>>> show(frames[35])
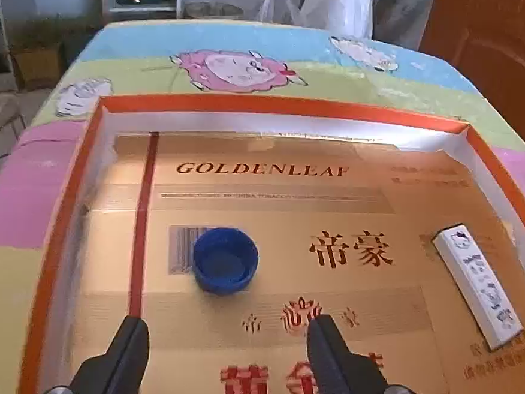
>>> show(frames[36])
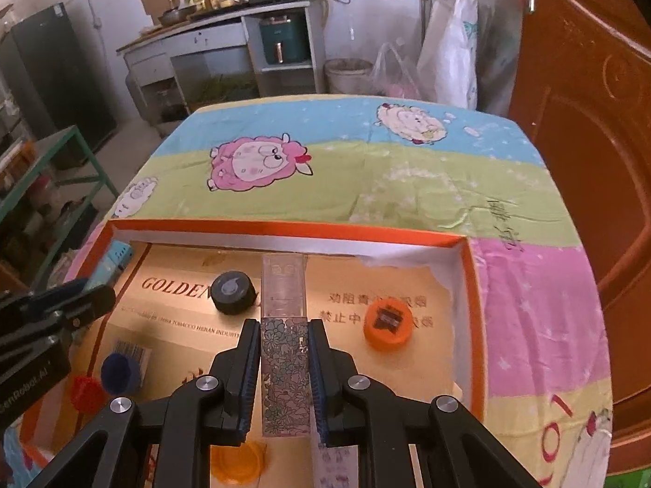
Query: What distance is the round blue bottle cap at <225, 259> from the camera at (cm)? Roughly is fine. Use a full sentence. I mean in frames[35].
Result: From where the picture was taken, the round blue bottle cap at <225, 259> is about 17 cm away.
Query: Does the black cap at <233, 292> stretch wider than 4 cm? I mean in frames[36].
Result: No.
